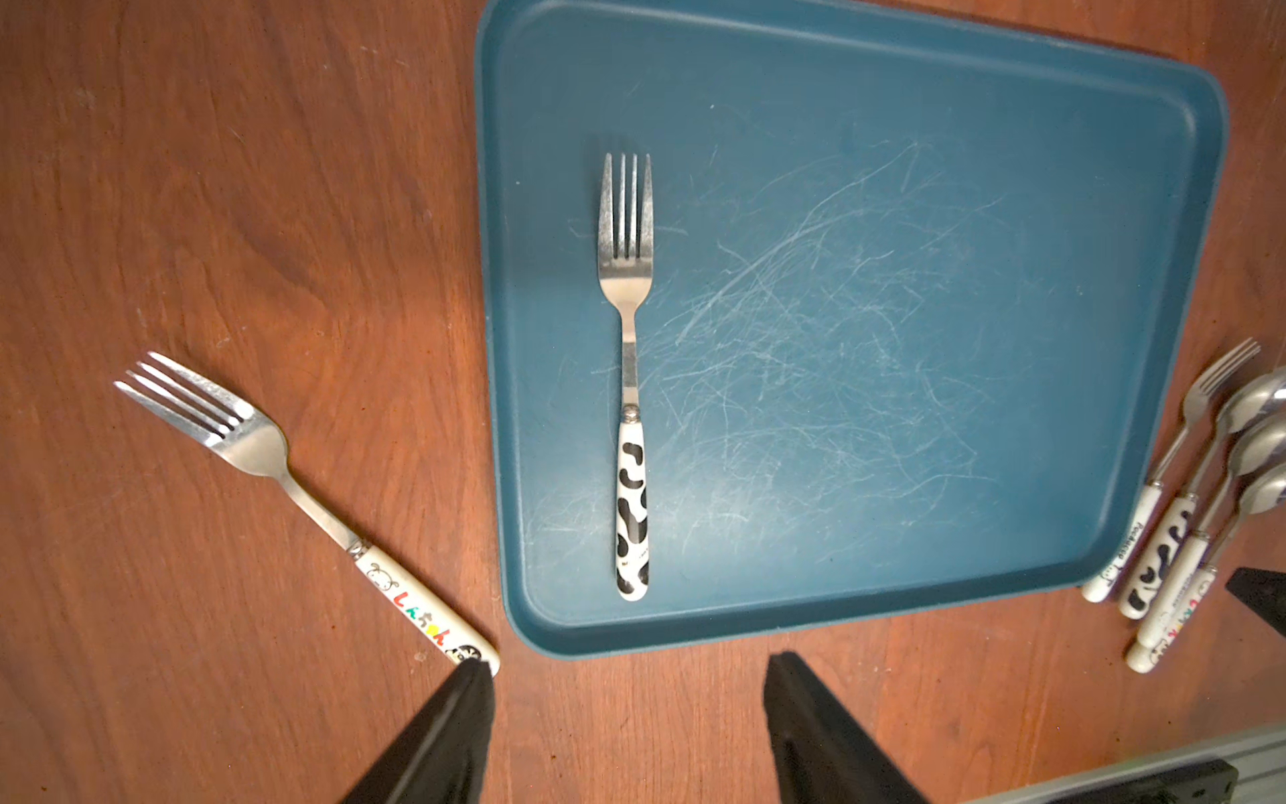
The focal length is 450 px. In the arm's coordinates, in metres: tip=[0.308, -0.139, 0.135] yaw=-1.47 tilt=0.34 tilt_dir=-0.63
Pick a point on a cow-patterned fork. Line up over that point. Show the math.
Cow-patterned fork: at (627, 230)
Where the gripper would land: (577, 468)
Offset right in the image ~ 0.023 m
Offset up in the image ~ 0.096 m
Image right, in the arm's axes = (cos(yaw), sin(yaw)) = (cos(-1.47), sin(-1.47)) = (0.101, -0.995)
Image up, in the arm's axes = (-sin(yaw), cos(yaw)) = (0.995, 0.101)
Move = offset right * image right + offset up * image up = 0.023 * (0.101, -0.995) + 0.096 * (0.995, 0.101) = (0.098, -0.013) m
Goal = tip + move = (0.308, -0.139) + (0.098, -0.013) = (0.406, -0.152) m
Distance to move = sqrt(0.098**2 + (-0.013)**2) = 0.099 m
Lined up before the move (within 0.02 m)? 0.099 >= 0.02, so no
